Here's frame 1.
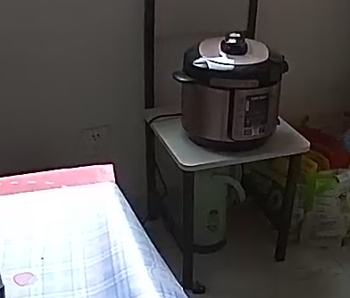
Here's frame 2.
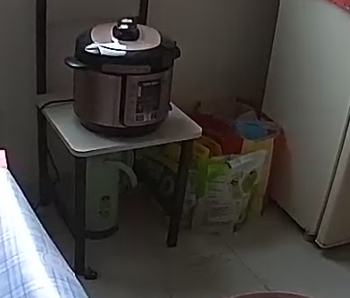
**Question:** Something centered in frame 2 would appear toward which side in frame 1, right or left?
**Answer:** right

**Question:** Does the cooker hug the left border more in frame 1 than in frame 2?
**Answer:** no

